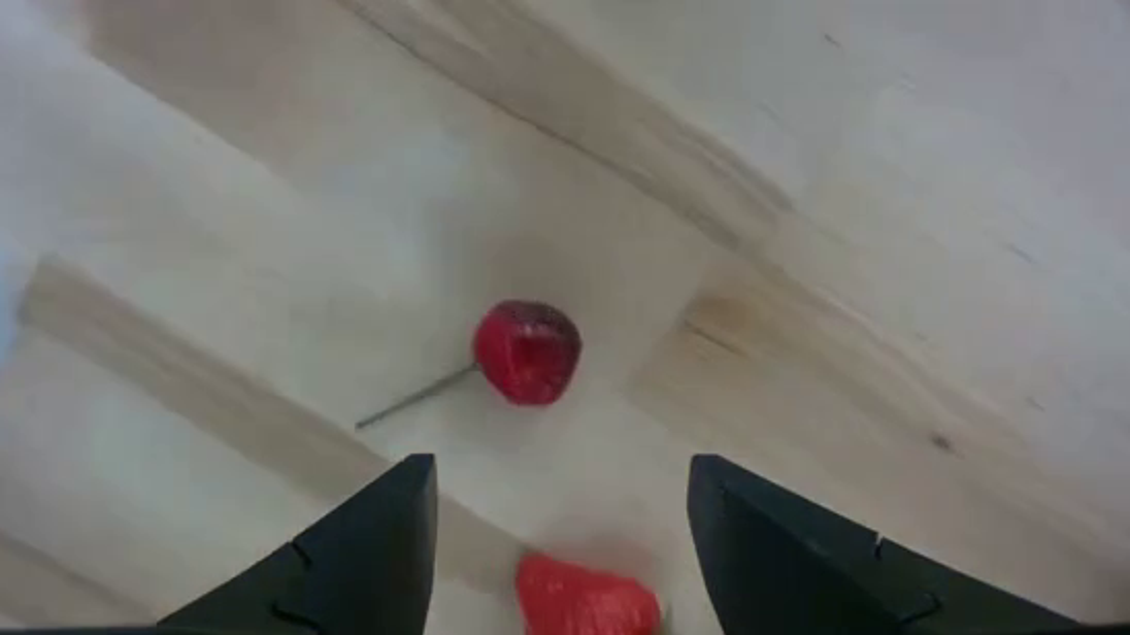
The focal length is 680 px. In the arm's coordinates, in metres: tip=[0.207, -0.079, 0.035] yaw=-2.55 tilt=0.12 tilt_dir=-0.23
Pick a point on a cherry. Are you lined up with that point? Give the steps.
Cherry: at (528, 353)
Where the gripper would land: (581, 393)
Gap right in the image ≈ -0.011 m
Gap up in the image ≈ 0.014 m
Image right, in the arm's axes = (cos(yaw), sin(yaw)) = (cos(-2.55), sin(-2.55)) = (-0.830, -0.558)
Image up, in the arm's axes = (-sin(yaw), cos(yaw)) = (0.558, -0.830)
Move = gap right × image right + gap up × image up = -0.011 × (-0.830, -0.558) + 0.014 × (0.558, -0.830) = (0.017, -0.005) m
Goal = tip + move = (0.207, -0.079) + (0.017, -0.005) = (0.224, -0.084) m
Distance to move = √(0.017² + (-0.005)²) = 0.018 m
Lined up (within 0.02 m)? 0.018 < 0.02, so yes
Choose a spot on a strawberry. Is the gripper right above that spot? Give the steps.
Strawberry: at (586, 617)
Where the gripper would land: (581, 393)
Gap right in the image ≈ 0.002 m
Gap up in the image ≈ -0.045 m
Image right, in the arm's axes = (cos(yaw), sin(yaw)) = (cos(-2.55), sin(-2.55)) = (-0.830, -0.558)
Image up, in the arm's axes = (-sin(yaw), cos(yaw)) = (0.558, -0.830)
Move = gap right × image right + gap up × image up = 0.002 × (-0.830, -0.558) + (-0.045) × (0.558, -0.830) = (-0.027, 0.036) m
Goal = tip + move = (0.207, -0.079) + (-0.027, 0.036) = (0.180, -0.043) m
Distance to move = √((-0.027)² + 0.036²) = 0.045 m
Lined up (within 0.02 m)? 0.045 ≥ 0.02, so no
